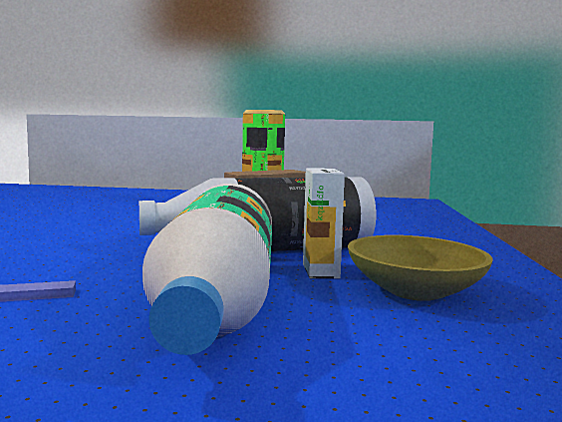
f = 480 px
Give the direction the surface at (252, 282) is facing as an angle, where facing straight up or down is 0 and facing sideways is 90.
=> Roughly 86 degrees.
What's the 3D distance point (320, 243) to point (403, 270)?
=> Roughly 8.0 cm.
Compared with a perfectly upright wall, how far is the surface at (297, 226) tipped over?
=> Roughly 10 degrees.
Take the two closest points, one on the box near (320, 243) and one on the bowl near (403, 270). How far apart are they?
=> Roughly 0.7 cm.
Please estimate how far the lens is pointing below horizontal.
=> Roughly 10 degrees.
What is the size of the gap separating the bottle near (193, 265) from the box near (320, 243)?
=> Roughly 2.7 cm.
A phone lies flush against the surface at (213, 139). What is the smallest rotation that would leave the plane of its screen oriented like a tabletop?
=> Roughly 90 degrees.
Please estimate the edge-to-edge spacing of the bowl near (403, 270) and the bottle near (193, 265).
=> Roughly 5.5 cm.
